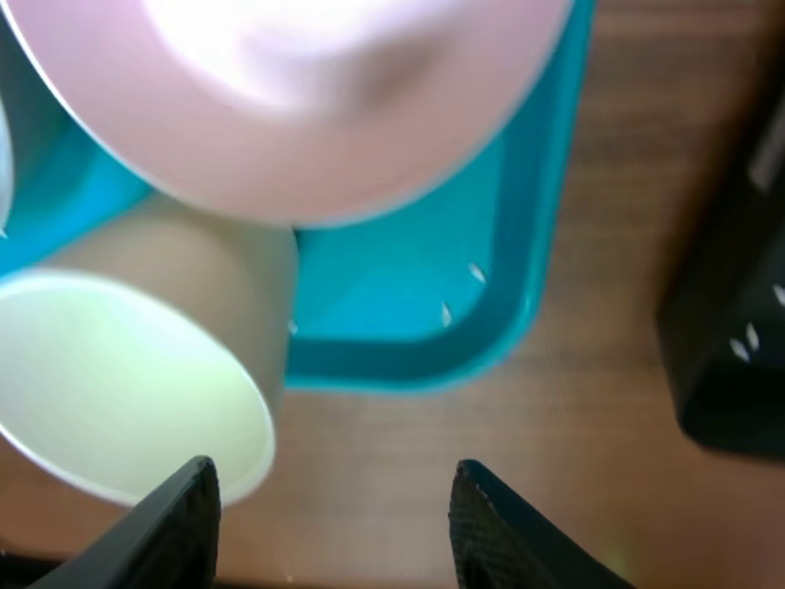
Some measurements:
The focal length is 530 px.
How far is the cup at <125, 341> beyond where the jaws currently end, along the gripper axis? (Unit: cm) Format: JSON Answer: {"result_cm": 6.2}
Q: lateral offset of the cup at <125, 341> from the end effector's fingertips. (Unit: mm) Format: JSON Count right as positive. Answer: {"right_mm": -61}
